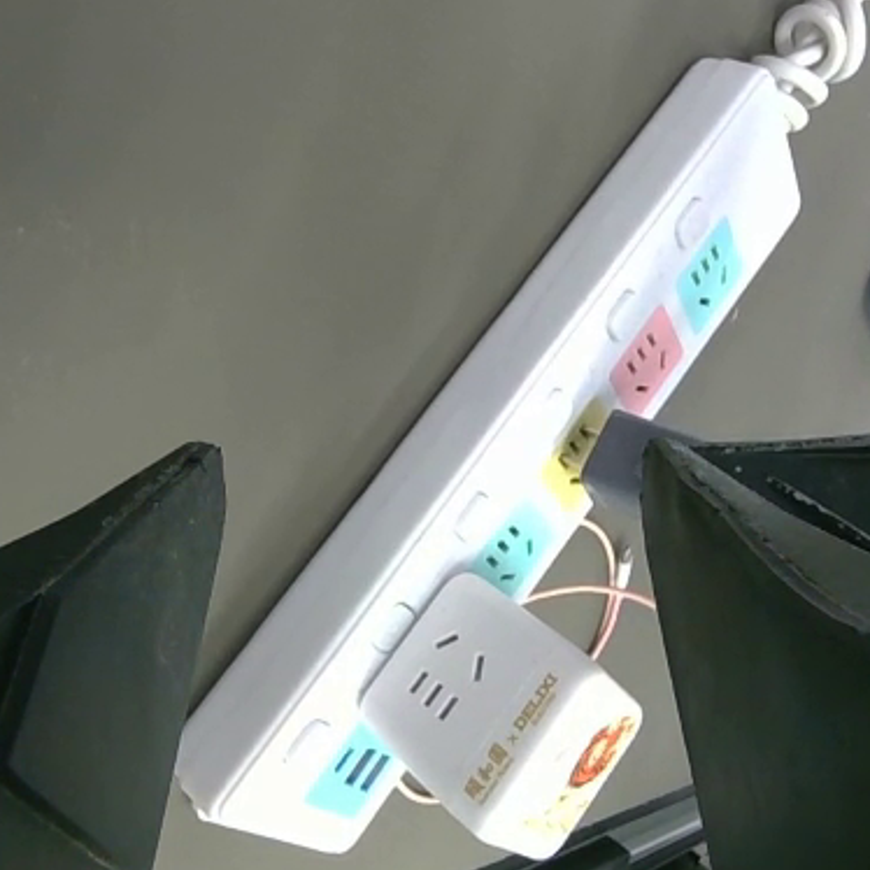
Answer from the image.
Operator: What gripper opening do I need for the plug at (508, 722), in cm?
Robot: Roughly 7.3 centimetres
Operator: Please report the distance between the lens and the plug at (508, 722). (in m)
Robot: Roughly 0.242 metres
